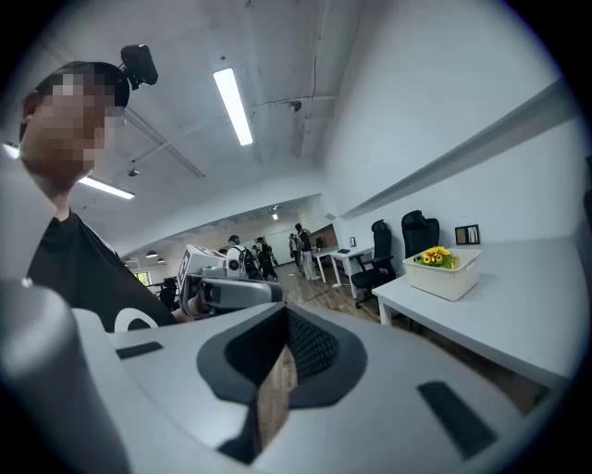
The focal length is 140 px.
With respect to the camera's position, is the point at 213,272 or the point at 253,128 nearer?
the point at 213,272

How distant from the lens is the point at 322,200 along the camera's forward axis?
2995 millimetres

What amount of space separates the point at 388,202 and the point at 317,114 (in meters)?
1.689

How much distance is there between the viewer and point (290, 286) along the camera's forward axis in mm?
3640

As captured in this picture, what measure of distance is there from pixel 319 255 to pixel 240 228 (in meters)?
3.317

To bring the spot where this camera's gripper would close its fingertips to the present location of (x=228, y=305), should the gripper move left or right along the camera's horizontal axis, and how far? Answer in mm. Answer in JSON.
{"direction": "left", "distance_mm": 61}

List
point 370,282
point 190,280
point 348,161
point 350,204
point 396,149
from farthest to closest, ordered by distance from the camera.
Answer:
point 350,204, point 348,161, point 370,282, point 396,149, point 190,280

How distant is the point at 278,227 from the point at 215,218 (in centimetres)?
267.4

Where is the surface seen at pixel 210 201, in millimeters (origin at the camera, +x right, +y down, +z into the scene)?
(-1752, -759, 2878)

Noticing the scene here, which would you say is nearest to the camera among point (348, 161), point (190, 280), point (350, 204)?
point (190, 280)

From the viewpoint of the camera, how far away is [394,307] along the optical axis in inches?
20.98

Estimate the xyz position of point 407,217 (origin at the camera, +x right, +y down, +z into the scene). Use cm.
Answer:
(118.0, -17.8, 114.1)

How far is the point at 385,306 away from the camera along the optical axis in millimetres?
658

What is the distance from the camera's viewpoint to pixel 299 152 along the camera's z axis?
2.813m

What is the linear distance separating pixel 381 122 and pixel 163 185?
452.7cm

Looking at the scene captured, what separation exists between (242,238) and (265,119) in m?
4.054

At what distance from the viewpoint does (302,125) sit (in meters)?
2.034

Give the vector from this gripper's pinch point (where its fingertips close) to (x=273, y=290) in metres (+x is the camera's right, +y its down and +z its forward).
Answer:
(-0.008, 0.002, 0.026)

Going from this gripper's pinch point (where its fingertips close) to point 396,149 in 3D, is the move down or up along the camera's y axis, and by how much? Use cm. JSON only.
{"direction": "up", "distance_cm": 87.4}

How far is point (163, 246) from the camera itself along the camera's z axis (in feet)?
14.334

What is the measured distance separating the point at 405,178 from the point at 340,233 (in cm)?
191.7

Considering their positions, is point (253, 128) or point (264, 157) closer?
point (253, 128)

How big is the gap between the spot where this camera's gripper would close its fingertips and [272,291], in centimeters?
2.7

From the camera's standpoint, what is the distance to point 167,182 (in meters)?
2.833

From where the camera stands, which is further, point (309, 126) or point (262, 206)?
point (262, 206)

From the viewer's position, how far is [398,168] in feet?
3.588

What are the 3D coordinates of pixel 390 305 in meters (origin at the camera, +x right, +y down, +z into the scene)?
(0.506, 0.346, 0.561)
